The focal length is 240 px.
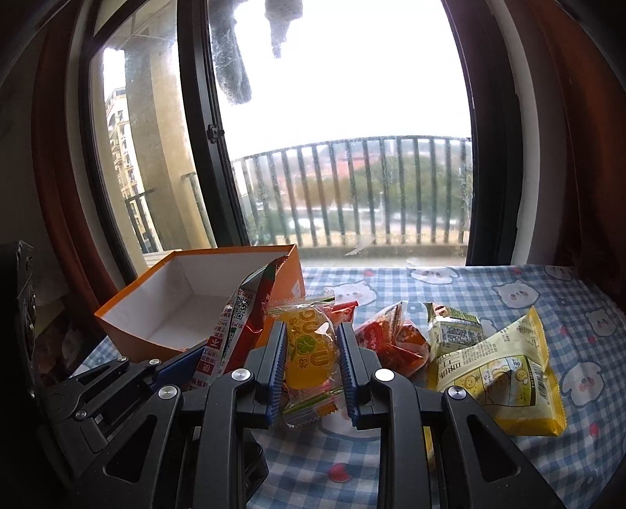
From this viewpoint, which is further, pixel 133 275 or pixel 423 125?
pixel 133 275

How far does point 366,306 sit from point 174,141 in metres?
2.38

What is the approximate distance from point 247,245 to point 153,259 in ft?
4.05

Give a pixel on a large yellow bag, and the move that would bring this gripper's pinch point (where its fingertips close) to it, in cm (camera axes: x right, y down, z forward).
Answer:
(497, 372), offset (14.6, 4.6, 0.6)

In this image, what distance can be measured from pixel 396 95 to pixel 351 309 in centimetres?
53.0

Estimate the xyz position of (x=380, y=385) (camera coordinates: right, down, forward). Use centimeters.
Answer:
(2.3, 3.9, 7.2)

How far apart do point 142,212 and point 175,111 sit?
3.652 ft

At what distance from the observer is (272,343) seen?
0.10m

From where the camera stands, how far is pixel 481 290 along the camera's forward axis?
35.7 centimetres

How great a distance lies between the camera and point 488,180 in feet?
1.50

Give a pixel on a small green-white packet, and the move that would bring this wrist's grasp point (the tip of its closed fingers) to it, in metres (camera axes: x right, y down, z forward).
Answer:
(454, 335), offset (0.171, 0.044, 0.117)

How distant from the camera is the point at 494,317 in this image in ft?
0.97

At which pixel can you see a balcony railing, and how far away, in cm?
[352, 196], 63.3 cm

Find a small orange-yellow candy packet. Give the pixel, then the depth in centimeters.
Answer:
[311, 352], 10.8 centimeters

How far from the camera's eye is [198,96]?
19.38 inches

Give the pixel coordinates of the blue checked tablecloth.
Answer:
(548, 298)

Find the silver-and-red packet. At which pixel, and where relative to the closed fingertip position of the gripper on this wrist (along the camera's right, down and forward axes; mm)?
(239, 325), offset (-44, -3, 7)

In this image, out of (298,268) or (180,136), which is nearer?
(298,268)

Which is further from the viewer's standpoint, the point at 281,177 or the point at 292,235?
the point at 292,235

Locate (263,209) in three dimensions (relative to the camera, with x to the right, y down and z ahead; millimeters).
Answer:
(-148, -181, 717)

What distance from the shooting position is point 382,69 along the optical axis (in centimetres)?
42.4

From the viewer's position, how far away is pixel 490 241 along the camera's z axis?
520 millimetres

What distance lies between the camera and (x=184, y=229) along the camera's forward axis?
7.189ft
